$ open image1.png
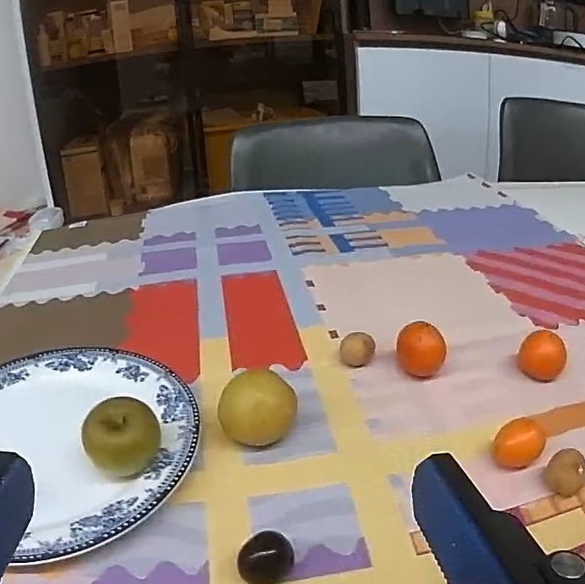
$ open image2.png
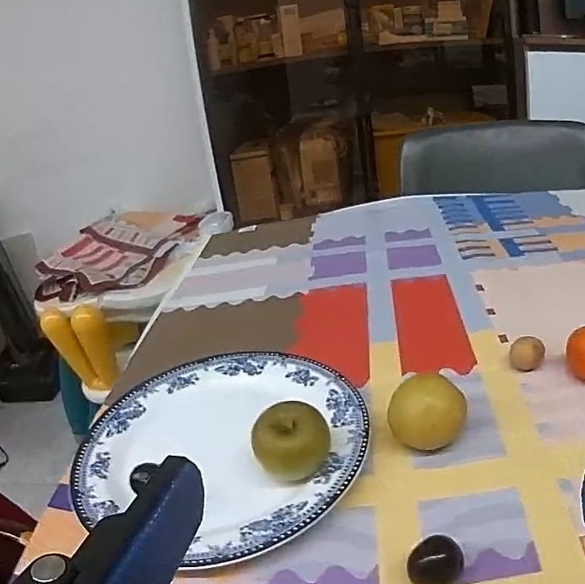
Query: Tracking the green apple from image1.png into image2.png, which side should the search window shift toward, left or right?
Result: Right.
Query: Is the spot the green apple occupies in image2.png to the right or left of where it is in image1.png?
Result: Right.
